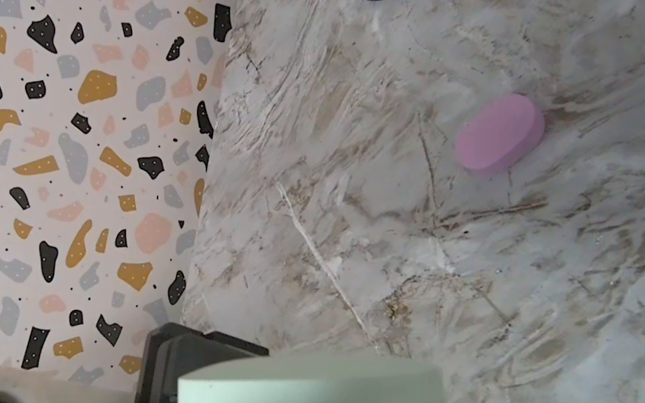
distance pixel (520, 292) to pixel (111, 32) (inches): 23
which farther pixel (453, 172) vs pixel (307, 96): pixel (307, 96)
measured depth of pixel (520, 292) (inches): 16
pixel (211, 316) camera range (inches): 25
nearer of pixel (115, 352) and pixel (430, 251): pixel (430, 251)
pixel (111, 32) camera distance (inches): 27
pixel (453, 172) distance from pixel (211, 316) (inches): 13
